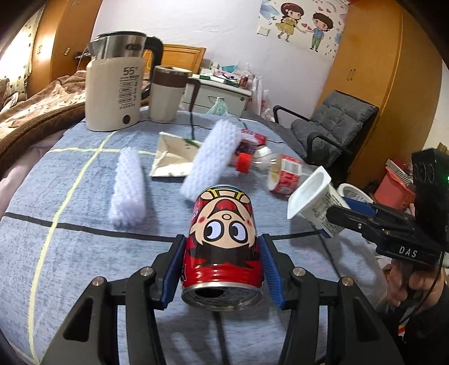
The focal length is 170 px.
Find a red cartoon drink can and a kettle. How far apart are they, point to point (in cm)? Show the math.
Red cartoon drink can: at (224, 233), depth ≈ 9.9 cm
Kettle: at (115, 84), depth ≈ 23.6 cm
Offset in the image plane ≈ 31.3 cm
Depth offset = 23.6 - 9.9 = 13.7 cm
Straight-line distance = √(offset in the image plane² + depth offset²) = √(31.3² + 13.7²) = 34.2 cm
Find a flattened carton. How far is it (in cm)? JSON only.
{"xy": [171, 157], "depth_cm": 22.8}
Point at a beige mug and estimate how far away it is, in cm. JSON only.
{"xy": [168, 93], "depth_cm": 32.9}
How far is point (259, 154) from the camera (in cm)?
29.0
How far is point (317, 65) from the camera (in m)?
1.01
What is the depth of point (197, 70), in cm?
108.7
